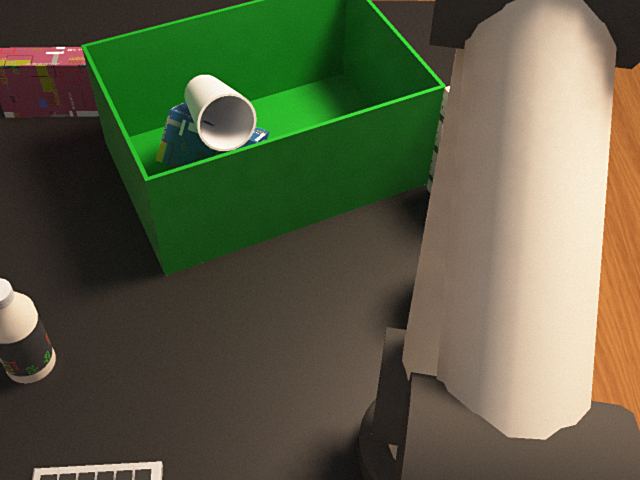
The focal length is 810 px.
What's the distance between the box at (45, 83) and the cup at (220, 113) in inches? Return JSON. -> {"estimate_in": 11.1}
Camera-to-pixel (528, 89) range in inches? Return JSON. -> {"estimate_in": 16.4}
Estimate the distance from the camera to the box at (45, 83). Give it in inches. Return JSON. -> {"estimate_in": 44.8}
